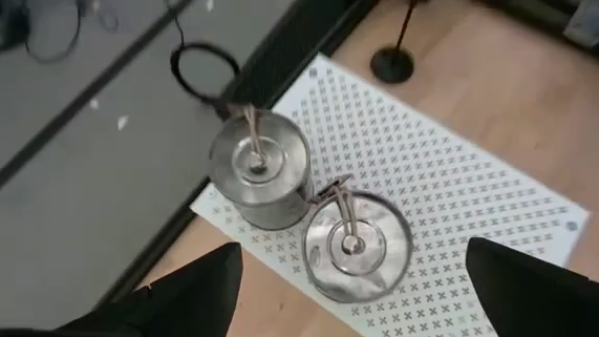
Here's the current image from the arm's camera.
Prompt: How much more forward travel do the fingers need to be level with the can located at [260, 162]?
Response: 0.139 metres

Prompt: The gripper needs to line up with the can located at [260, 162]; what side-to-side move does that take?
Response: left by 0.054 metres

